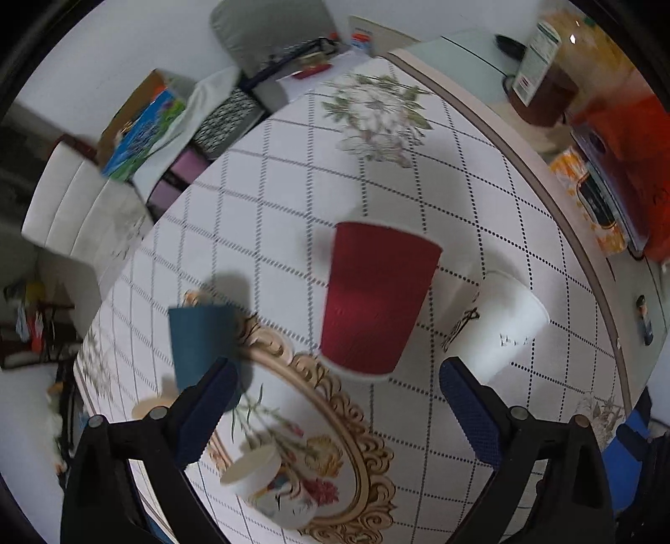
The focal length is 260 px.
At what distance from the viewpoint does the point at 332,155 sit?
0.262m

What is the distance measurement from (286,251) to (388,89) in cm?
25.3

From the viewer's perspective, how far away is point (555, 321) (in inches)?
7.97

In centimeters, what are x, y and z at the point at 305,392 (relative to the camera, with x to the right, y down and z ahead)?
(-3.2, 10.7, 23.9)

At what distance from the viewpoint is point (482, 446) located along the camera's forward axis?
6.9 centimetres

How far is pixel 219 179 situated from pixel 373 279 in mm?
249

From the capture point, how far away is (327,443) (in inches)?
9.05

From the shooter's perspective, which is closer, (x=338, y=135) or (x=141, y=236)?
(x=338, y=135)

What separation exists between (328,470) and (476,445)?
216 mm

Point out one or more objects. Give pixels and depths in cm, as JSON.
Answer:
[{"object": "flowered cup", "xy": [268, 490], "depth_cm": 17.6}, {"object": "red cup", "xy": [377, 301], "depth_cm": 16.8}, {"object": "white cup", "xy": [503, 327], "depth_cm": 15.8}, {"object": "teal cup", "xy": [201, 339], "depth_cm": 19.8}]

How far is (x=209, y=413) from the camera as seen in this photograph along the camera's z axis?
0.084 metres

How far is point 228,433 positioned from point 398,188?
336 millimetres

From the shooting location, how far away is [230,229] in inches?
10.72

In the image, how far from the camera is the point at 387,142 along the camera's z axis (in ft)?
0.832

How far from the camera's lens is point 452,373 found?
10.0 cm

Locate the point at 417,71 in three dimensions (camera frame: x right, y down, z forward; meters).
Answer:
(0.112, -0.304, 0.259)

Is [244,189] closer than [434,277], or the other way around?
[434,277]

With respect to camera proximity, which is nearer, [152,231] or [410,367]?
[410,367]
